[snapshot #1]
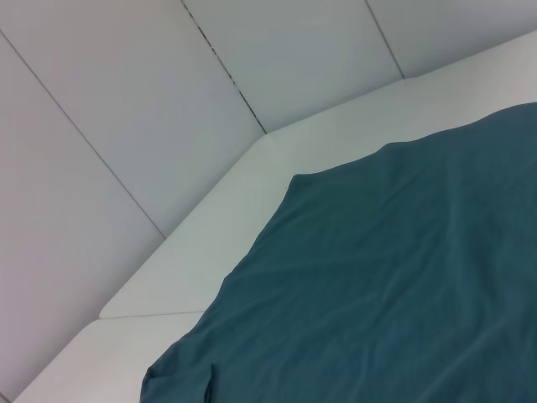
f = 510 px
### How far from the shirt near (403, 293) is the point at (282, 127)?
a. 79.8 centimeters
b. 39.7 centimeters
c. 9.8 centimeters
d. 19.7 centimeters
a. 79.8 centimeters

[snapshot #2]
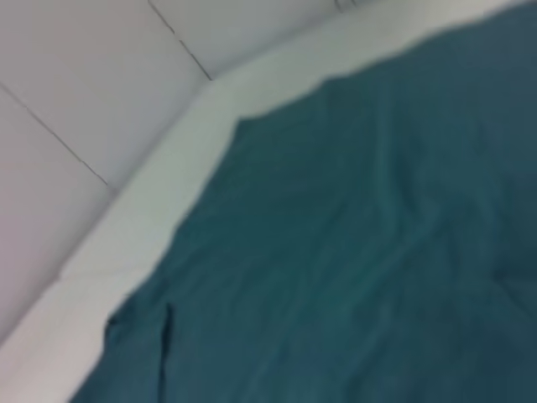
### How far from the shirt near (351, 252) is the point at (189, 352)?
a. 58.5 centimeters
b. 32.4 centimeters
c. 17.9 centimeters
c. 17.9 centimeters

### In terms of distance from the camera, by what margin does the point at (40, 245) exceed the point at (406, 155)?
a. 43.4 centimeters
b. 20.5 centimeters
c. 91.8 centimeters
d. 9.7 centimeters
a. 43.4 centimeters

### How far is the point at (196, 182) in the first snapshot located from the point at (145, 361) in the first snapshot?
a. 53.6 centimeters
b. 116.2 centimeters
a. 53.6 centimeters

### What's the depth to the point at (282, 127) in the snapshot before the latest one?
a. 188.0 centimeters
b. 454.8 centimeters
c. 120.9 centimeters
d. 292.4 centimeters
c. 120.9 centimeters

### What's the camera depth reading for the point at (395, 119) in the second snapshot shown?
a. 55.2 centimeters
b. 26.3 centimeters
a. 55.2 centimeters

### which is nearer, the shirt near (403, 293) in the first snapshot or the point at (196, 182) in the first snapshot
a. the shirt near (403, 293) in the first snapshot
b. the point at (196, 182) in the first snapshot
a. the shirt near (403, 293) in the first snapshot

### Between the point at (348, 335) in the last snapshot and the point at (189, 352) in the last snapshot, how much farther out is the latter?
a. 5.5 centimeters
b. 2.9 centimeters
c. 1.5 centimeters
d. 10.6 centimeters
d. 10.6 centimeters

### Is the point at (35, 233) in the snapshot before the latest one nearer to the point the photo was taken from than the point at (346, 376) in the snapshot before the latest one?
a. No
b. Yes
a. No

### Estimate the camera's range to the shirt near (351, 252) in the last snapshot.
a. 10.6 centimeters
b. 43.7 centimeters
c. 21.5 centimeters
b. 43.7 centimeters

